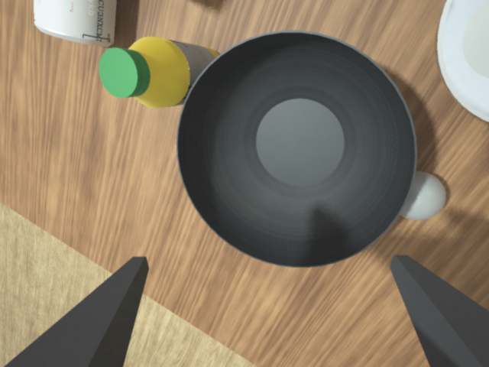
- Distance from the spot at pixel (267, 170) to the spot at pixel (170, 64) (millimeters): 135
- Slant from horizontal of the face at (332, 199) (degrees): 41
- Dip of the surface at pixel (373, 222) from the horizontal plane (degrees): 77
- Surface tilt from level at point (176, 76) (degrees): 63
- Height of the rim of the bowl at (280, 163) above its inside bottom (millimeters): 69
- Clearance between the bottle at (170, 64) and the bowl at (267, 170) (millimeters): 4
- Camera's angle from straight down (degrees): 28
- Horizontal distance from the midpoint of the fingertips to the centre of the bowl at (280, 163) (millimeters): 26
